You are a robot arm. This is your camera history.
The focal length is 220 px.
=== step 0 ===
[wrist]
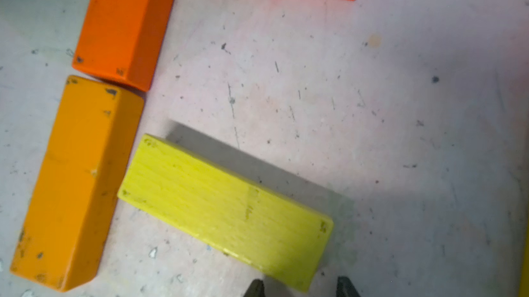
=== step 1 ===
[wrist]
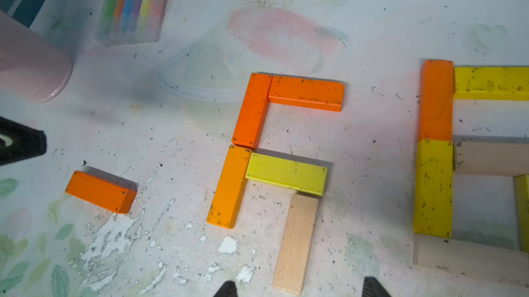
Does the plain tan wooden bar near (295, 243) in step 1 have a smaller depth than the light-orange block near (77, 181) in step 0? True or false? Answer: False
